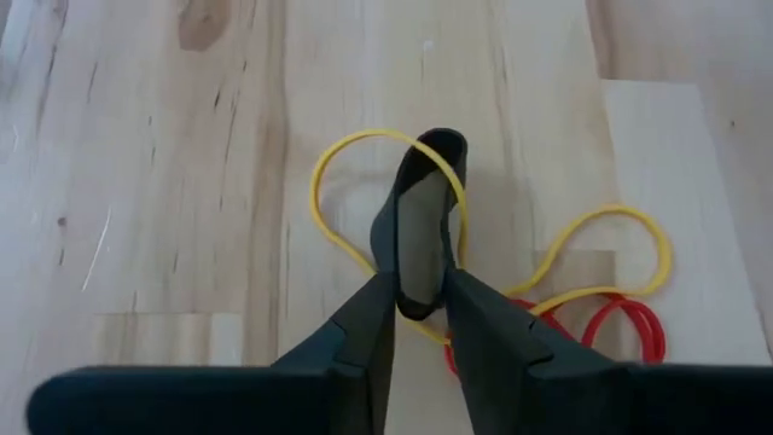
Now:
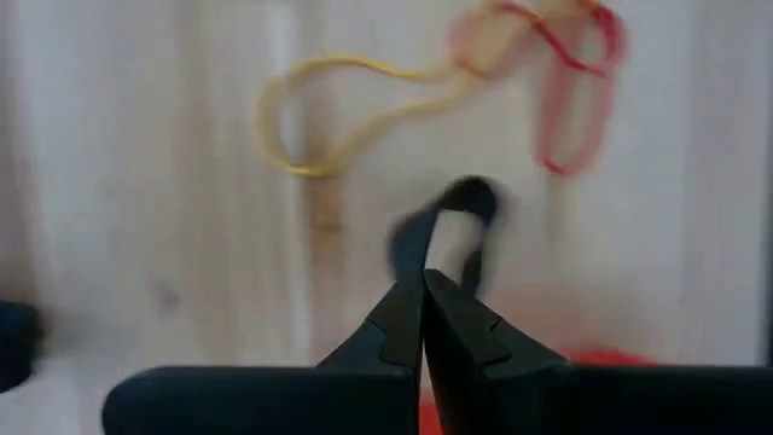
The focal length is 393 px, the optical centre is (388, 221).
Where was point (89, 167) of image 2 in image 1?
out of view
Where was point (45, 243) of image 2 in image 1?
out of view
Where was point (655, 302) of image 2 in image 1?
out of view
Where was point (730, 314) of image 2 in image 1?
out of view
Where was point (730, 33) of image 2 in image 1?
out of view
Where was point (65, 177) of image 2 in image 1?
out of view
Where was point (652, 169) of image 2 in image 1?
out of view
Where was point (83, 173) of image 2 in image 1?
out of view
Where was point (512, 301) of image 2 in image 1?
out of view
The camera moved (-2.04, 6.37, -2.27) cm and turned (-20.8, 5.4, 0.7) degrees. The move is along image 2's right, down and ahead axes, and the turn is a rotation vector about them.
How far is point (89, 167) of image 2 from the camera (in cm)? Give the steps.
Same point in image 1: out of view, so can't triangulate
Estimated depth ≈ 13.3 cm
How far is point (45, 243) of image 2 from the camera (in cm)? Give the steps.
Same point in image 1: out of view, so can't triangulate
Estimated depth ≈ 13.3 cm
